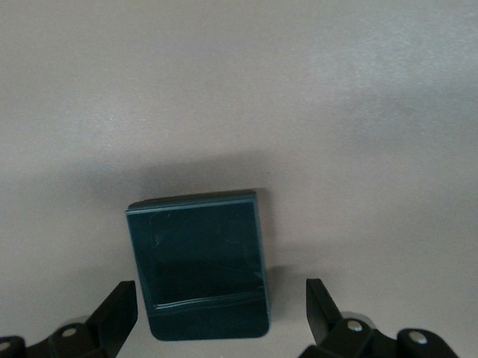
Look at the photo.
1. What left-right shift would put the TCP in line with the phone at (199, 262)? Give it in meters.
left 0.011 meters
